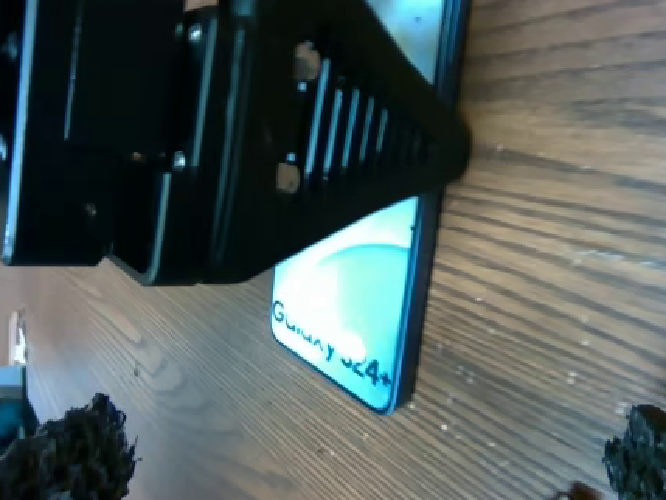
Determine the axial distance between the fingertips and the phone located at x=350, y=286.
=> Approximately 78 mm.
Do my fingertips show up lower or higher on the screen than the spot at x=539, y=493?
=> In the image, the fingertips appear higher than the spot at x=539, y=493.
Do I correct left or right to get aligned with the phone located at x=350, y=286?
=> The phone located at x=350, y=286? left.
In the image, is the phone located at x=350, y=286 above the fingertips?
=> Yes.
